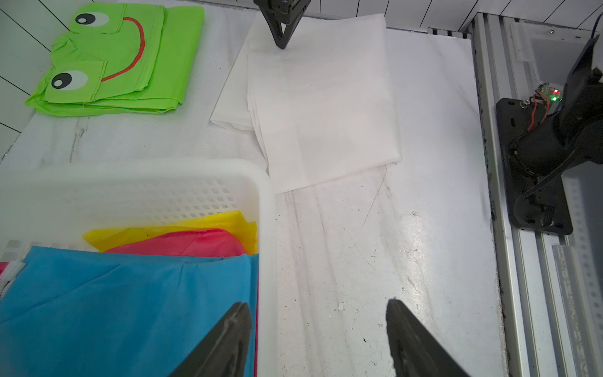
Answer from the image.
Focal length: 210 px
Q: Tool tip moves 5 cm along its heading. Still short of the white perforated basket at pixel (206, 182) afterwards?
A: Yes
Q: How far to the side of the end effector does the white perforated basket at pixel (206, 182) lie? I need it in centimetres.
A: Left by 9.9 cm
